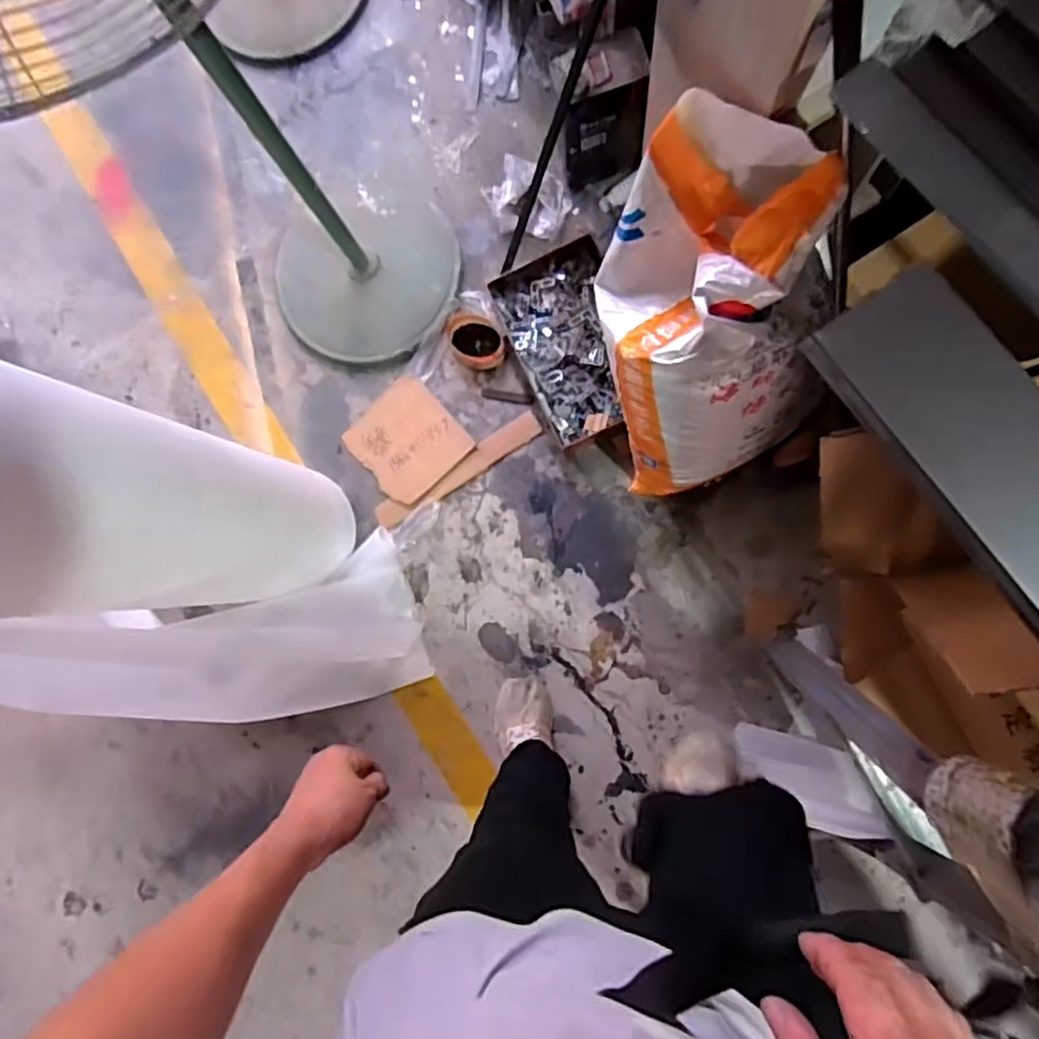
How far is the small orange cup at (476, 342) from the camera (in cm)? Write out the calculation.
Edges: (449, 342), (505, 342)
Physical size ~ 11.9 cm
Apparent size = 505 - 449 = 56 px
Focal length ~ 660 px
Distance = focal length * physical size / apparent size = 660 * 11.9 / 56 = 140.2 cm
